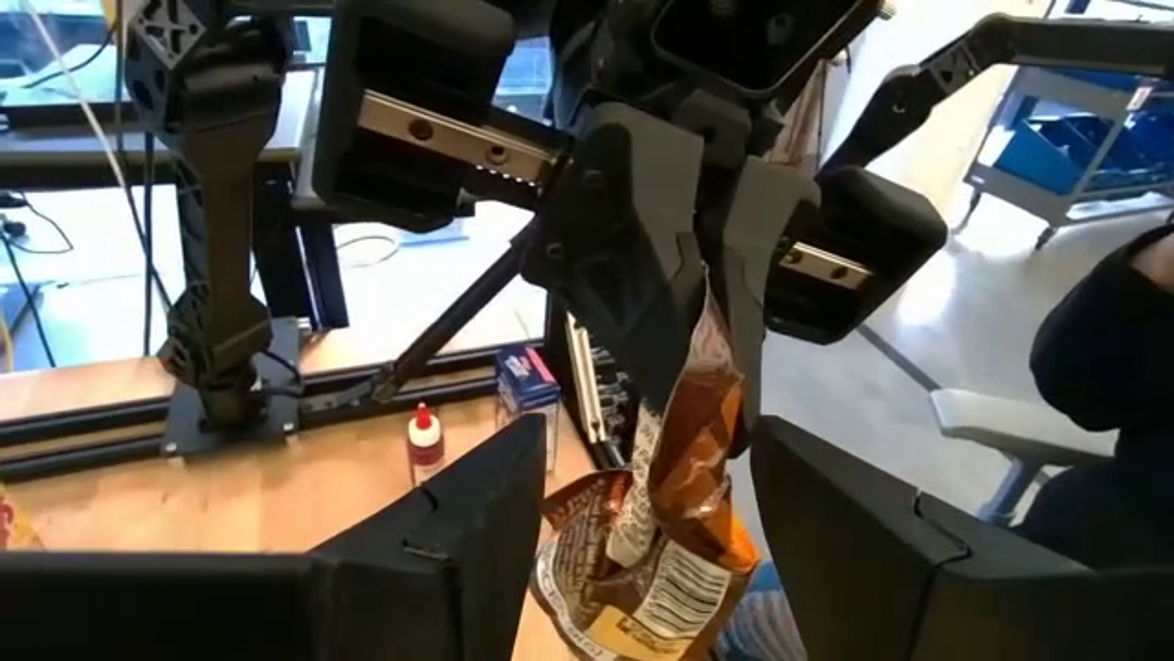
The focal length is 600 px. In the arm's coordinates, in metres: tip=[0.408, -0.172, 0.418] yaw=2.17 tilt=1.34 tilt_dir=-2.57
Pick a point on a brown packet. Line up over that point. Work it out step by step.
Brown packet: pixel (664, 524)
Where the gripper would land: (627, 528)
Error right in the picture ≈ 0.006 m
Error up in the picture ≈ -0.003 m
Picture right, in the arm's axes = (cos(yaw), sin(yaw)) = (cos(2.17), sin(2.17)) = (-0.564, 0.826)
Picture up, in the arm's axes = (-sin(yaw), cos(yaw)) = (-0.826, -0.564)
Move = error right × picture right + error up × picture up = 0.006 × (-0.564, 0.826) + (-0.003) × (-0.826, -0.564) = (-0.001, 0.007) m
Target = tip + move = (0.408, -0.172) + (-0.001, 0.007) = (0.407, -0.165) m
Distance to move = √((-0.001)² + 0.007²) = 0.007 m
Already lined up (within 0.02 m)? 0.007 < 0.02, so yes
